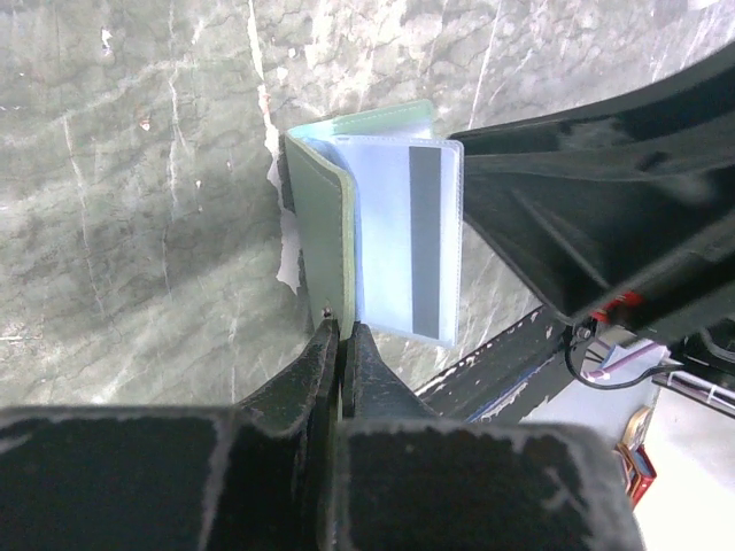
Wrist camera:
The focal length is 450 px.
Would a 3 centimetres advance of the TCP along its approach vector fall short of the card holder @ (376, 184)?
Yes
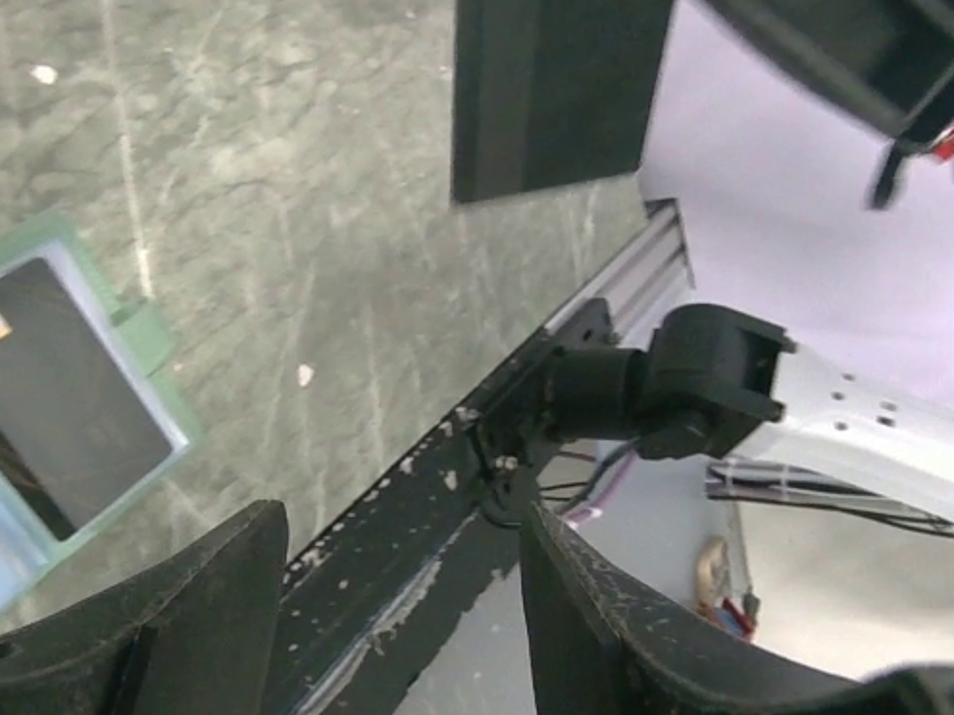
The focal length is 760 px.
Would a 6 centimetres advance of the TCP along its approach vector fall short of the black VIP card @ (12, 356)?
Yes
